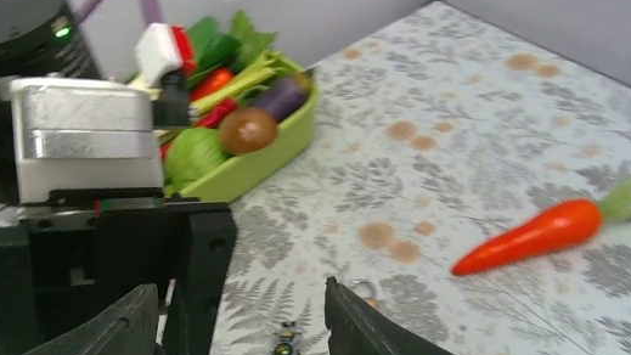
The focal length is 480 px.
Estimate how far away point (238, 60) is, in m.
0.732
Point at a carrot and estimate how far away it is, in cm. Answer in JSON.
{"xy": [570, 223], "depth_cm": 45.1}
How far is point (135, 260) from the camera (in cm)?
22.4
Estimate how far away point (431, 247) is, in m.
0.522
